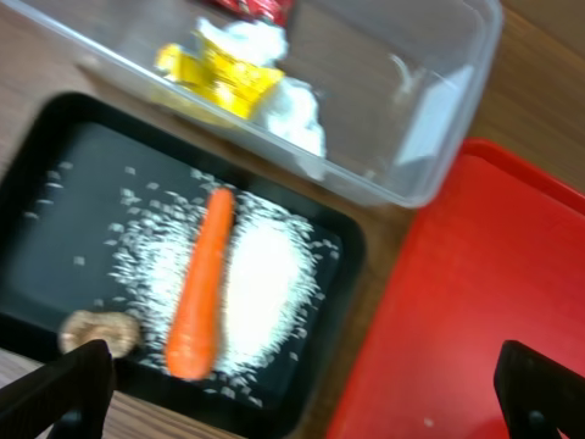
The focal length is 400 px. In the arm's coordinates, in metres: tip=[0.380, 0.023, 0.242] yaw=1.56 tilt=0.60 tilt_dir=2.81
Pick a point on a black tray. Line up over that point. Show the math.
Black tray: pixel (12, 288)
Going straight down, the gripper lands at: (244, 291)
Error right in the picture ≈ -0.179 m
Error up in the picture ≈ 0.003 m
Picture right, in the arm's axes = (cos(yaw), sin(yaw)) = (cos(1.56), sin(1.56)) = (0.011, 1.000)
Picture up, in the arm's axes = (-sin(yaw), cos(yaw)) = (-1.000, 0.011)
Move = error right · picture right + error up · picture up = -0.179 · (0.011, 1.000) + 0.003 · (-1.000, 0.011) = (-0.005, -0.179) m
New position = tip + move = (0.380, 0.023) + (-0.005, -0.179) = (0.375, -0.156) m
Length of the move = √((-0.005)² + (-0.179)²) = 0.179 m
Lined up before the move (within 0.02 m)? 0.179 ≥ 0.02, so no
